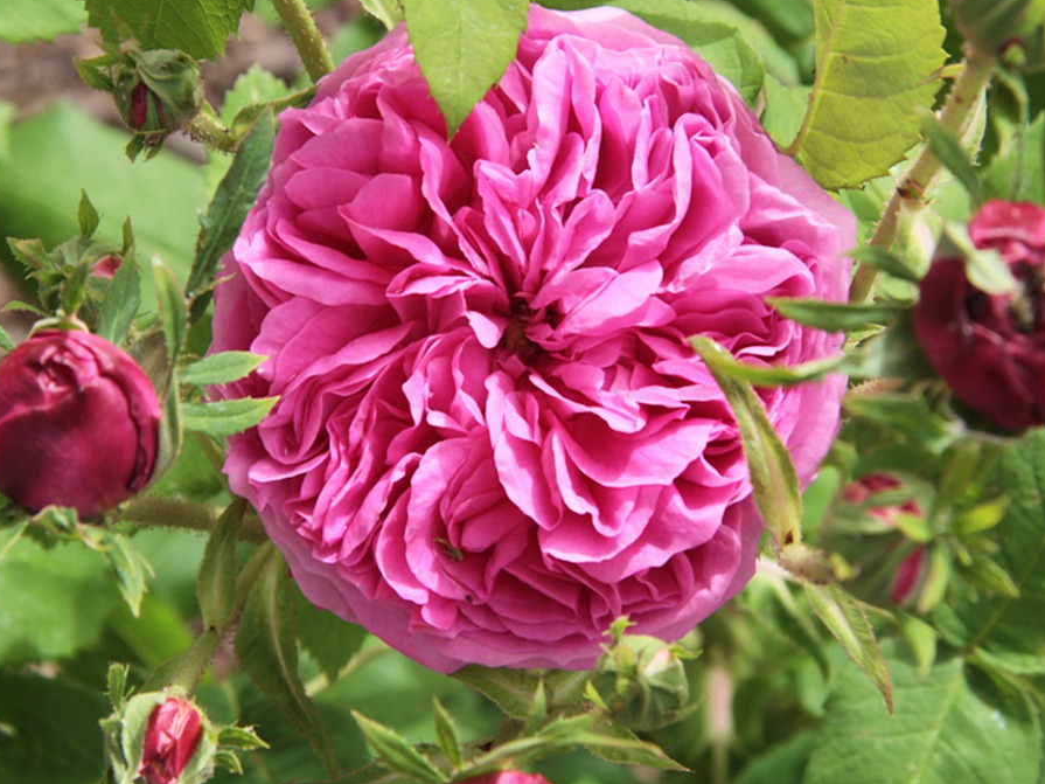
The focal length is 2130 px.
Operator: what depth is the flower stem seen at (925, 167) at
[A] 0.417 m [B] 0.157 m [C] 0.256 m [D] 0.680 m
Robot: [C] 0.256 m
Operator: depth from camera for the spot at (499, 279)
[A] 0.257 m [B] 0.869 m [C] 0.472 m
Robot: [A] 0.257 m
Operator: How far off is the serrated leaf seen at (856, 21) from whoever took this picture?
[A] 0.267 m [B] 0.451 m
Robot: [A] 0.267 m
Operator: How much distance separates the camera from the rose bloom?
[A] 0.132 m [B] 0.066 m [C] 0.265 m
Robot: [C] 0.265 m
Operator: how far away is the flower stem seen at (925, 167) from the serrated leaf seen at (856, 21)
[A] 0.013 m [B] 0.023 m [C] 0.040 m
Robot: [B] 0.023 m
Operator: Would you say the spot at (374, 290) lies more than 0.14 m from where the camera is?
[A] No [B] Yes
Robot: [B] Yes
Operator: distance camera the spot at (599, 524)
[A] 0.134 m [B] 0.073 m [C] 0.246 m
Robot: [C] 0.246 m
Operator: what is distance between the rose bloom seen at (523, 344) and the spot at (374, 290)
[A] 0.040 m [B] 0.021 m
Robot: [B] 0.021 m
